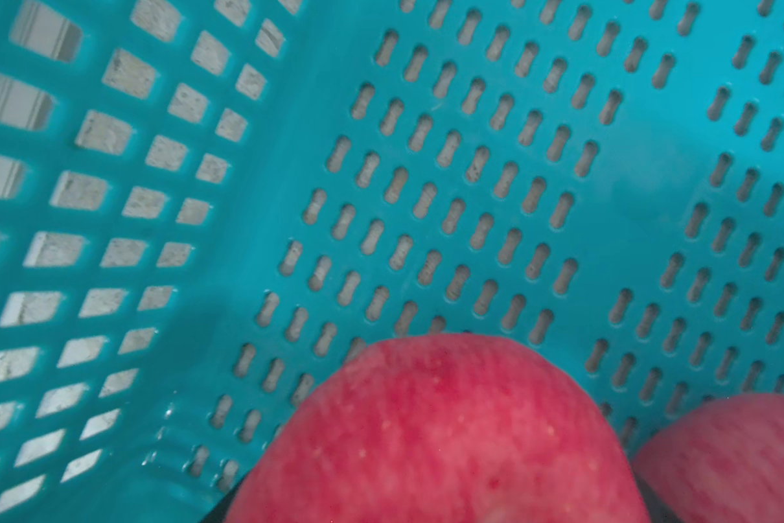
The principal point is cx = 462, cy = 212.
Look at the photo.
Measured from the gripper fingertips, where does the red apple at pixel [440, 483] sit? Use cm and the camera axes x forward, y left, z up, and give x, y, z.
(-3.4, 0.1, 1.7)
